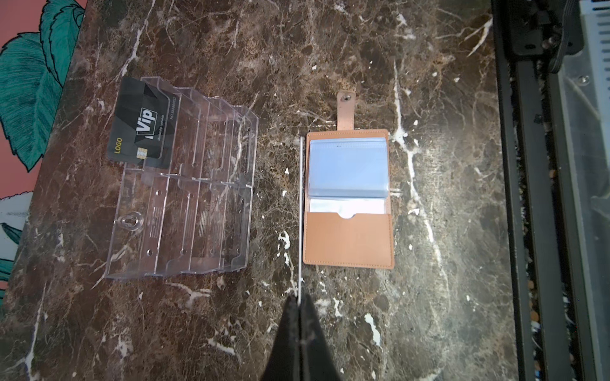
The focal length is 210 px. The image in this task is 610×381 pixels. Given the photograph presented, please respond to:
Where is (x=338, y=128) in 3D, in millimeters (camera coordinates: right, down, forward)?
(52, -71, 288)

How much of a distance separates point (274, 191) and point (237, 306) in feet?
0.478

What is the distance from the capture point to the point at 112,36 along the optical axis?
15.89 inches

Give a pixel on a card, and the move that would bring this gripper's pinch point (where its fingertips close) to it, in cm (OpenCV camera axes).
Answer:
(300, 214), offset (0.0, -1.4, 18.3)

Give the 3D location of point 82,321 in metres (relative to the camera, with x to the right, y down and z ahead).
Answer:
(-0.315, 0.186, 0.310)

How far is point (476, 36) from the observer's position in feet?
0.905

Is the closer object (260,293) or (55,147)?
(260,293)

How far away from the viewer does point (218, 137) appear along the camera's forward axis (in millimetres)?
321

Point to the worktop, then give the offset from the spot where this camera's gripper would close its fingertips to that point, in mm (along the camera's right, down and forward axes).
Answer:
[445, 296], offset (159, 64, 138)

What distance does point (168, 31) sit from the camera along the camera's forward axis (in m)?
0.379

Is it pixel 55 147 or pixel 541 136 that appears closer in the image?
pixel 541 136

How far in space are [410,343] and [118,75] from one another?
22.92 inches

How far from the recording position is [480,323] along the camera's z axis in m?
0.223

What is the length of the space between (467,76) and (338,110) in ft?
0.547

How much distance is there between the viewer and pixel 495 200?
0.240 metres

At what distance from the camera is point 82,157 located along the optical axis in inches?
14.38

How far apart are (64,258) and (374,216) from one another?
0.470 metres

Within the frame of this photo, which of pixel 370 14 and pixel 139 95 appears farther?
pixel 370 14

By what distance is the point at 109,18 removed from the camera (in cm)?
41.4
